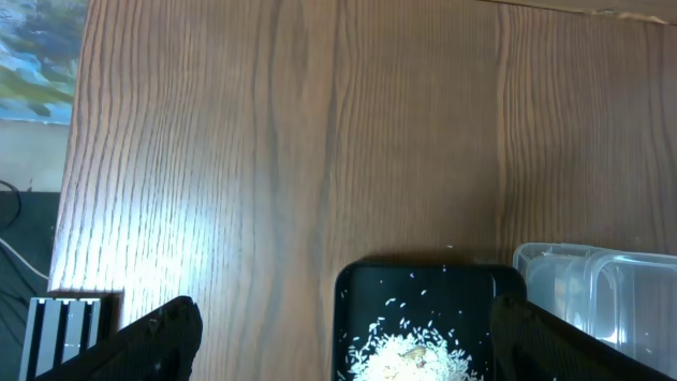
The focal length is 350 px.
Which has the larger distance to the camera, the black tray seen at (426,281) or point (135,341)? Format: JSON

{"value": "black tray seen at (426,281)"}

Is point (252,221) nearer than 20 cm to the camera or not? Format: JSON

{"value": false}

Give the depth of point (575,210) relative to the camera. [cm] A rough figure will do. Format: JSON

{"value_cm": 39}

